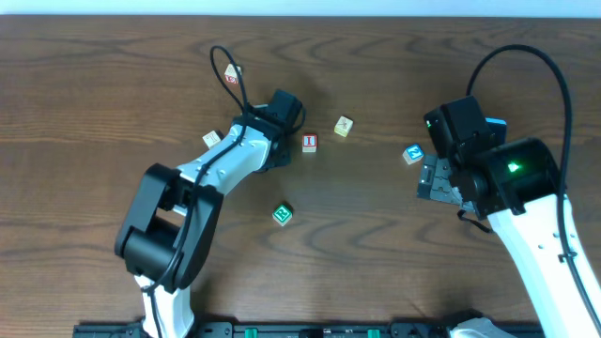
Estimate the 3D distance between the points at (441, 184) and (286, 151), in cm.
33.6
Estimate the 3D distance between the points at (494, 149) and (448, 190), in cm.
17.5
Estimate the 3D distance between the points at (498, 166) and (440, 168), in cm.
19.1
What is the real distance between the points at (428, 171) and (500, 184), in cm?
22.1
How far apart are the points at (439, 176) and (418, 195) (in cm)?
4.9
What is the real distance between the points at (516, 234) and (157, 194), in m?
0.379
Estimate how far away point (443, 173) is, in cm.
61.0
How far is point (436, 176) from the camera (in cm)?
61.3
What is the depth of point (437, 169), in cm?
61.4
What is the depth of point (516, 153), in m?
0.427
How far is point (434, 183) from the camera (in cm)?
61.4
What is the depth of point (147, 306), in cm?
58.6
